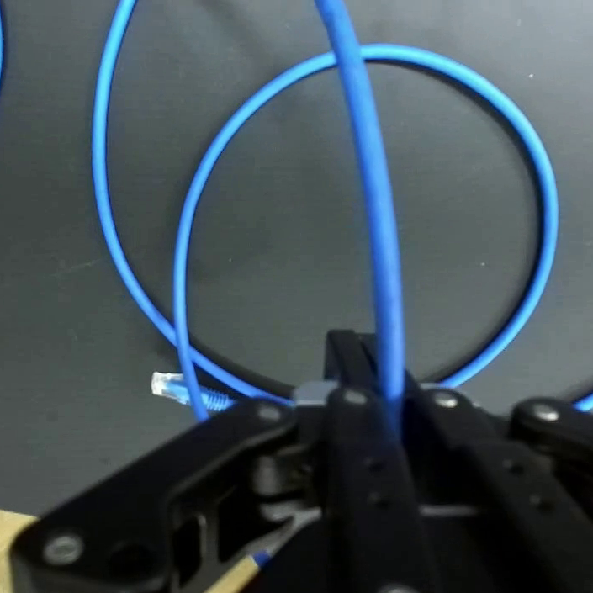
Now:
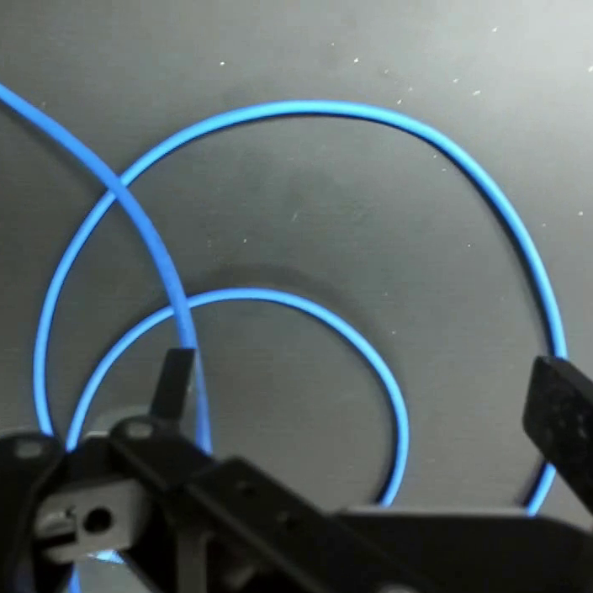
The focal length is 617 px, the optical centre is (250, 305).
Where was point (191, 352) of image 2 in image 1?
on the gripper
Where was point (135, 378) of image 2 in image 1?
[211, 189]
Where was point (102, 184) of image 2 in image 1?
out of view
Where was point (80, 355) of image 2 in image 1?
[144, 168]
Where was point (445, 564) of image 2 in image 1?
on the gripper
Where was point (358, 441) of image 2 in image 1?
[490, 237]
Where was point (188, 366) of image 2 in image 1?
on the gripper
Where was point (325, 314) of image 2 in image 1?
[440, 69]
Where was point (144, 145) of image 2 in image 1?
out of view
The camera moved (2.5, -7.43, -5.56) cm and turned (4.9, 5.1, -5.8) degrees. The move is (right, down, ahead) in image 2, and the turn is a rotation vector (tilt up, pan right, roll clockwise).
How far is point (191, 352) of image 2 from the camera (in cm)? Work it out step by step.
In image 1: it moves with the camera, so can't triangulate
Depth ≈ 15.4 cm
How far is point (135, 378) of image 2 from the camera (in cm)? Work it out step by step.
In image 1: (211, 189)
Lens distortion: small
Corrected for the turn = (211, 189) rotated by (-4.9, -5.1, 5.8) degrees = (166, 236)
Disparity in y = 236 - 378 = -142 px
Pixels from centre = 236 - 305 = -69 px
Depth = (focal length · move down - pixels from centre · move ahead) / disparity = (617 · (-7.43) - (-69) · (-5.56)) / (-142) = (-4584.31 - 383.64) / (-142) = -4967.95 / (-142) = 35.0 cm
